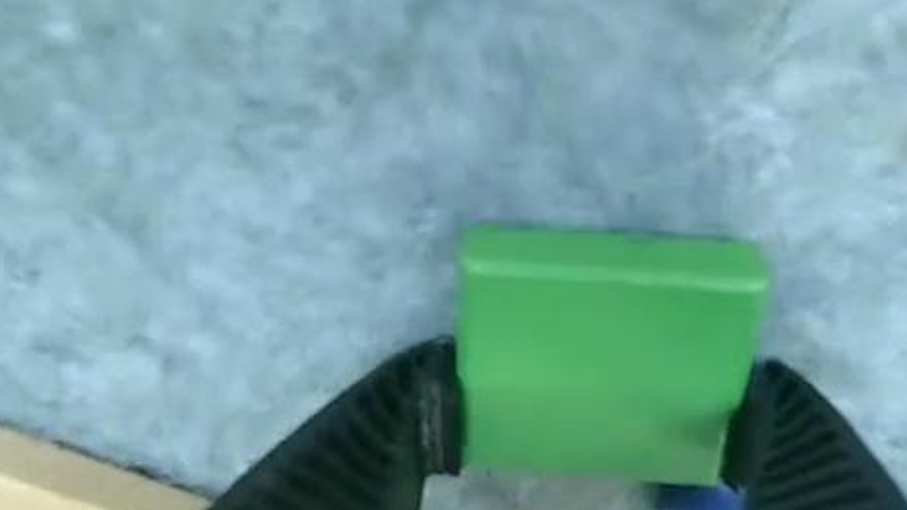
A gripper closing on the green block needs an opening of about 3.3 cm.
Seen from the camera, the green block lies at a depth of 9.8 cm.
